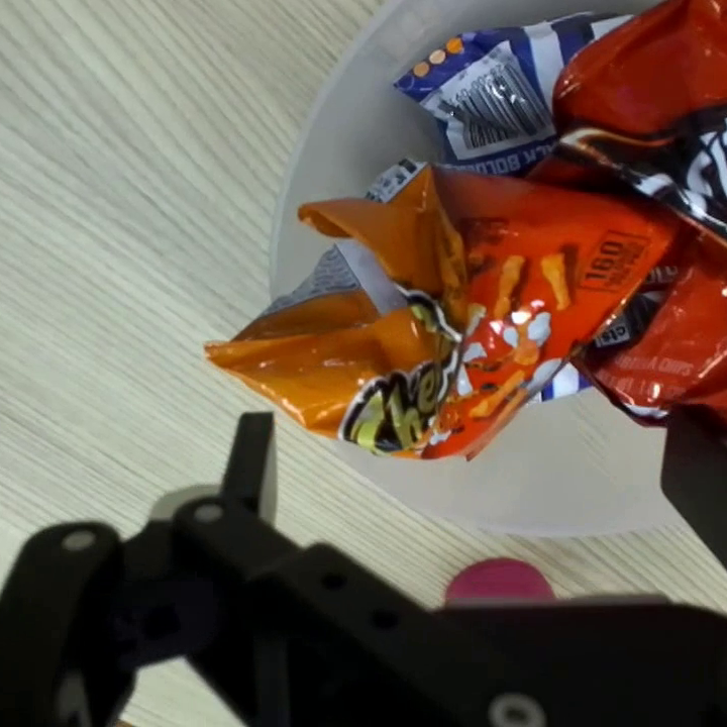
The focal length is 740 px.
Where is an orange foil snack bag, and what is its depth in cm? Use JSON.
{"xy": [476, 274], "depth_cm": 18.0}
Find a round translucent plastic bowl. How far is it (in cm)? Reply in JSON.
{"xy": [561, 481], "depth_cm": 32.6}
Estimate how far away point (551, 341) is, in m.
0.191
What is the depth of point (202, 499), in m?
0.120
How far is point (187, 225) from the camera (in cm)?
29.4
